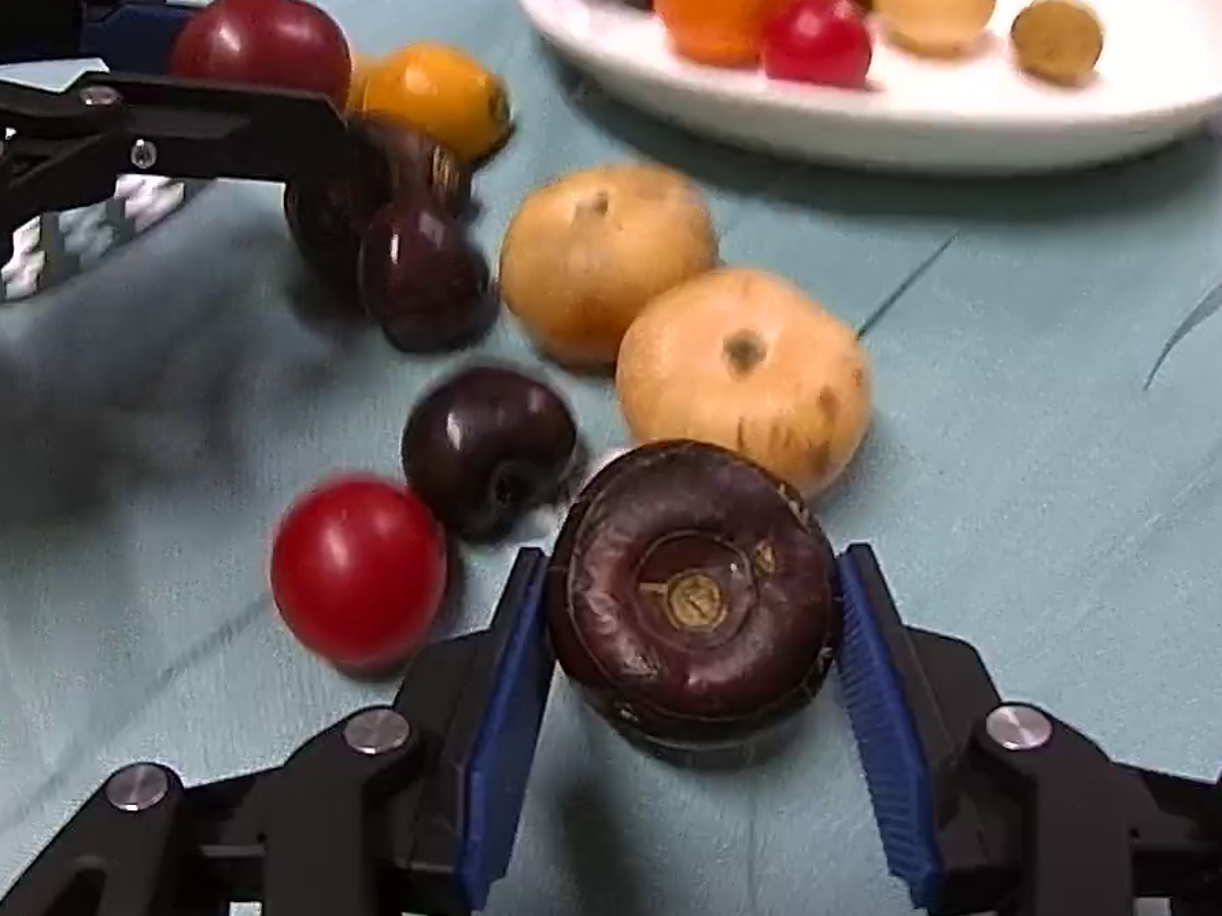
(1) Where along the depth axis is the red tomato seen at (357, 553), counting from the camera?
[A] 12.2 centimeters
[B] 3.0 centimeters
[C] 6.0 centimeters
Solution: [A]
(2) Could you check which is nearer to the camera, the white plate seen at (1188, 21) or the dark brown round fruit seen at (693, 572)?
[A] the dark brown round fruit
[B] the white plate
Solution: [A]
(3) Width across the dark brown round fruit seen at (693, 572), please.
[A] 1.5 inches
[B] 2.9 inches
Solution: [A]
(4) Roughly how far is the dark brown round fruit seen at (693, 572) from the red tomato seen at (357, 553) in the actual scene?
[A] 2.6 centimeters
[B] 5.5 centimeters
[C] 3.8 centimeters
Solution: [B]
